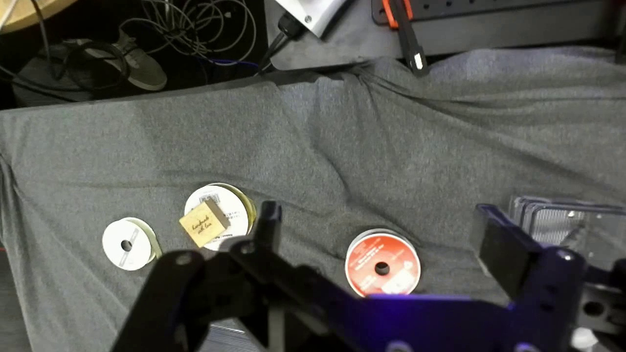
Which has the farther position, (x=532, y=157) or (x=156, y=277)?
(x=532, y=157)

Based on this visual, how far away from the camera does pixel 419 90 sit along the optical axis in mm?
449

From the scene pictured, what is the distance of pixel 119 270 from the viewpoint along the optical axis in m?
0.60

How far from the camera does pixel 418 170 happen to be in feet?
1.58

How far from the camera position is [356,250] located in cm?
50.4

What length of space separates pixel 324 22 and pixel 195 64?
0.94 meters

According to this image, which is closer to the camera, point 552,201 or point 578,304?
point 578,304

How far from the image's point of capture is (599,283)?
0.11 m

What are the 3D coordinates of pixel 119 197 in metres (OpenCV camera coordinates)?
(-0.308, 0.032, 0.572)

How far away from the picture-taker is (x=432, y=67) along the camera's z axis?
0.45 meters

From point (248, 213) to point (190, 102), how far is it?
18.2 cm

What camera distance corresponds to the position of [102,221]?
586 mm

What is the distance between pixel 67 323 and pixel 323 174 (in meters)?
0.54

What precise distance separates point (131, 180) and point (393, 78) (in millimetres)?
421

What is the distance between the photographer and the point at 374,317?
0.08 m

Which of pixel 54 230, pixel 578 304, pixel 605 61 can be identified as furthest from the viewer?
pixel 54 230

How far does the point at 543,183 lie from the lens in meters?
0.46

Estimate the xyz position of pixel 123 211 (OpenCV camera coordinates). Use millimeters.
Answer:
(-303, 55, 576)

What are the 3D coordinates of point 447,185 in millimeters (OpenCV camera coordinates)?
(180, 11, 480)

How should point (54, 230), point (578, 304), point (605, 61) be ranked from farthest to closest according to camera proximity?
point (54, 230) → point (605, 61) → point (578, 304)

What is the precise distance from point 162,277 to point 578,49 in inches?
20.03

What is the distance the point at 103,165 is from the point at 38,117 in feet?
0.43
